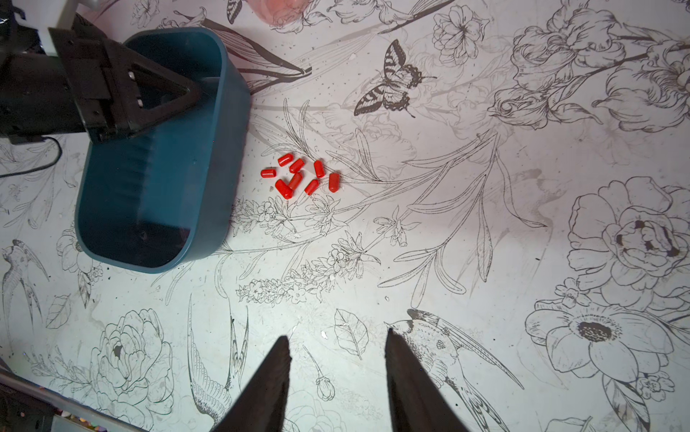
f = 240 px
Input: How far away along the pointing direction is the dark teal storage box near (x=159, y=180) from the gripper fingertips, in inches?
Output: 10 in
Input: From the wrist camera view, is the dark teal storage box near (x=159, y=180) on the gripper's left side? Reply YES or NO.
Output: YES
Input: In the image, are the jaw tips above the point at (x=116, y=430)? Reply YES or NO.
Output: YES
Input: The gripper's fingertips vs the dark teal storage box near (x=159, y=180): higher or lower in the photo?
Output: lower
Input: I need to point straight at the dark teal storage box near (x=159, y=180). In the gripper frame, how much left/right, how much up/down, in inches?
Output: left: 10 in; down: 1 in
